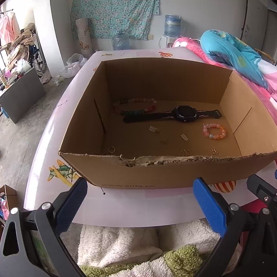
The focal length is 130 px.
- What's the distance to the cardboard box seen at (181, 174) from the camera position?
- Its depth is about 13.0 centimetres.
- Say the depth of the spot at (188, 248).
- Close to 12.7 centimetres.
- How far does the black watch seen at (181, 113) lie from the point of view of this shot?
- Its depth is about 25.9 centimetres.
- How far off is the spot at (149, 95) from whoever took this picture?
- Depth: 29.5 centimetres.
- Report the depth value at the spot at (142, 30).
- 151.9 centimetres, roughly.
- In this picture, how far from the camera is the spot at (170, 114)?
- Roughly 27.0 centimetres.
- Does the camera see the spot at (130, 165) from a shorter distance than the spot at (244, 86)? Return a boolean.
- true
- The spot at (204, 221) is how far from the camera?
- About 16.7 centimetres from the camera.
